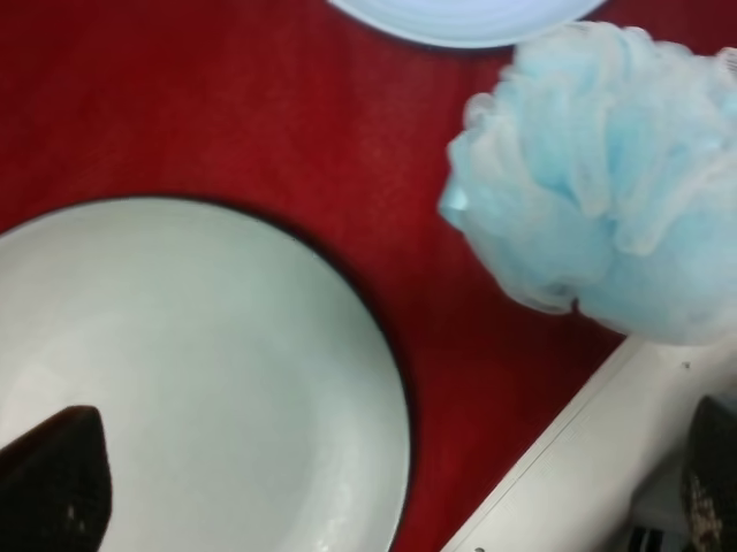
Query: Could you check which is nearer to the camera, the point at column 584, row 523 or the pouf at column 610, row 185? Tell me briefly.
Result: The pouf at column 610, row 185 is in front.
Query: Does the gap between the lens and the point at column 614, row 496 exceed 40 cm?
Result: Yes.
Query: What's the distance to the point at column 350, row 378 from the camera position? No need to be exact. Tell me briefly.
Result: Roughly 33 cm.
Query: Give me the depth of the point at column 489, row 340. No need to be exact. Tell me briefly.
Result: 35 cm, roughly.
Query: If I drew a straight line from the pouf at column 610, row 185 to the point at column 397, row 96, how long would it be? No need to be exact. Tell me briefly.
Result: Straight line: 12 cm.
